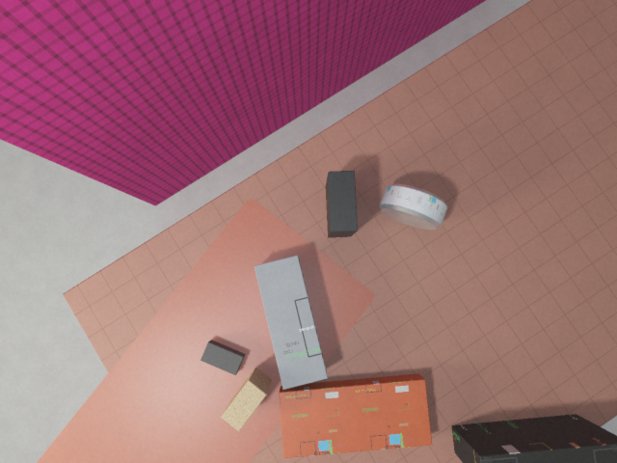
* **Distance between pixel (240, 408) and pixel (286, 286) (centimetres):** 15.7
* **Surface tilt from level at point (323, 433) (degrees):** 0
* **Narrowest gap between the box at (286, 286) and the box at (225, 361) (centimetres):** 4.6
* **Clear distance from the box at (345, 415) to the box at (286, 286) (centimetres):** 0.8
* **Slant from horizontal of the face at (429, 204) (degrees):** 16
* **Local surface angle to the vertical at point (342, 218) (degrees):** 90
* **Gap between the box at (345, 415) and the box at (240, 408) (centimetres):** 1.4
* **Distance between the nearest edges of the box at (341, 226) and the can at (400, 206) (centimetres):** 3.7
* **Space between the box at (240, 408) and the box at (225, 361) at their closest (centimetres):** 1.5
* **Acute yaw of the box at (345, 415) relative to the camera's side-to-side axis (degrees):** 5
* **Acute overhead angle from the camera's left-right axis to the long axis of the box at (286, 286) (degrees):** 76
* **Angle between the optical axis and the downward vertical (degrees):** 5
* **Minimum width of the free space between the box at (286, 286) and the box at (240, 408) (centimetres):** 1.8
